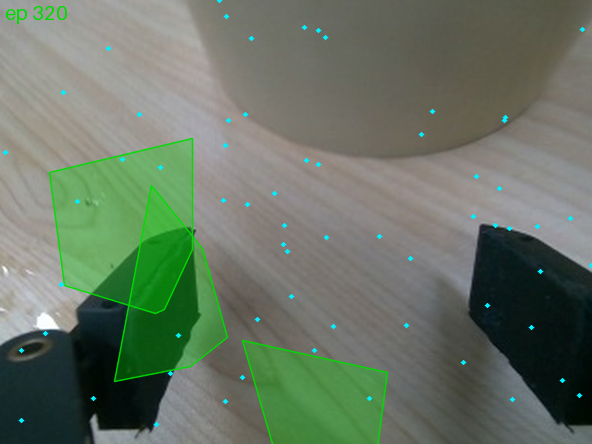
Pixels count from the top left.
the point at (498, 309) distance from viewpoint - 8.1 centimetres.
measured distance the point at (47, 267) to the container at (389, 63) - 11.5 centimetres.
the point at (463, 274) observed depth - 11.2 centimetres.
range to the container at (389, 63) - 9.7 centimetres.
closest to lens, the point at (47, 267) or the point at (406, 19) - The point at (406, 19).
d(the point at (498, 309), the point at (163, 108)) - 12.9 centimetres.
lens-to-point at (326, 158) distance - 13.4 centimetres.
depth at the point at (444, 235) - 11.8 centimetres.
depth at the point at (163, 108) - 15.0 centimetres.
